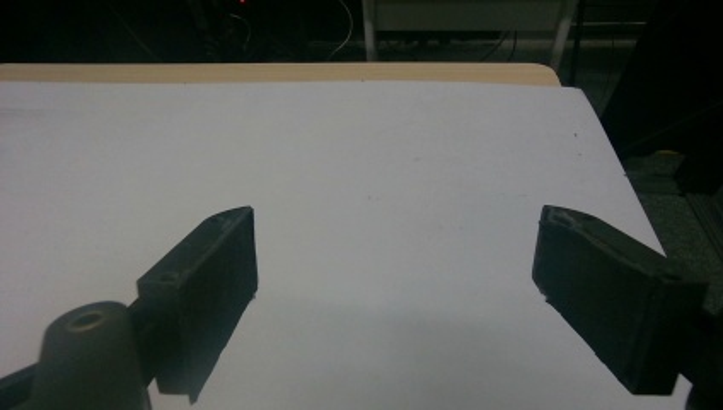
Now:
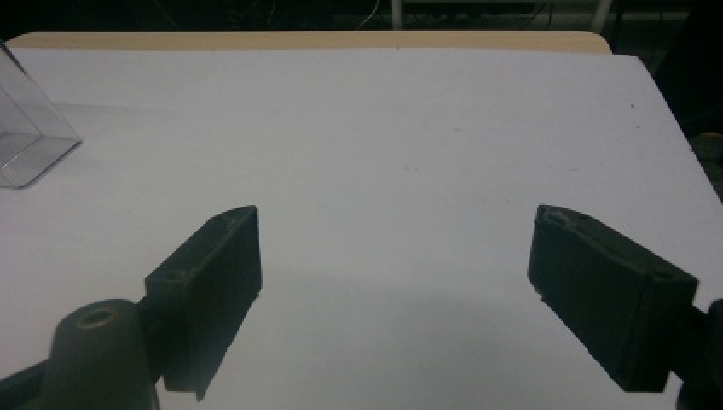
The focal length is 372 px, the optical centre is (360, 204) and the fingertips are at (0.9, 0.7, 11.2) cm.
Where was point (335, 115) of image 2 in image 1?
[303, 145]
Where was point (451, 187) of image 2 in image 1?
[410, 213]
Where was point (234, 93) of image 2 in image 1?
[206, 125]
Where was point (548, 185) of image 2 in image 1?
[499, 210]
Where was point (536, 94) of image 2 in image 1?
[490, 125]
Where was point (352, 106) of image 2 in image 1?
[319, 137]
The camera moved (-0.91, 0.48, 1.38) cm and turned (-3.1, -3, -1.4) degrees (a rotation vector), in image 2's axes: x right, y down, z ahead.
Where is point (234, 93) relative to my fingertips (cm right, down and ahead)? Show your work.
In image 1: (206, 125)
Lens distortion: small
With the camera's turn undone = (206, 125) rotated by (3.1, 3, 1.4) degrees = (229, 102)
Parallax in y = 102 - 93 = 9 px, too small to triangulate
Estimated depth ≈ 32.9 cm
Right of the camera = (x - centre x) × depth / focal length = (234 - 360) × 32.9 / 372 = -11.1 cm
Down from the camera = (y - centre y) × depth / focal length = (93 - 204) × 32.9 / 372 = -9.8 cm
Offset = (right, down, depth) - fingertips = (-11.1, -9.8, 32.9) - (0.9, 0.7, 11.2) = (-12.0, -10.5, 21.7) cm
If I closed now, would that point be between the fingertips? no
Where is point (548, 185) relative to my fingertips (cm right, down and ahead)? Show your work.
In image 1: (499, 210)
Lens distortion: small
With the camera's turn undone = (499, 210) rotated by (3.1, 3, 1.4) degrees = (522, 193)
Parallax in x = 522 - 548 = -26 px
Pixels from centre = 522 - 360 = 162 px
Depth = (focal length × move right - pixels from centre × move ahead) / parallax = (372 × (-0.91) - 162 × 1.38) / (-26) = (-338.52 - 223.56) / (-26) = -562.08 / (-26) = 21.6 cm
Right of the camera = (x - centre x) × depth / focal length = (548 - 360) × 21.6 / 372 = 10.9 cm
Down from the camera = (y - centre y) × depth / focal length = (185 - 204) × 21.6 / 372 = -1.1 cm
Offset = (right, down, depth) - fingertips = (10.9, -1.1, 21.6) - (0.9, 0.7, 11.2) = (10.0, -1.8, 10.4) cm
If I closed now, would that point be between the fingertips? no
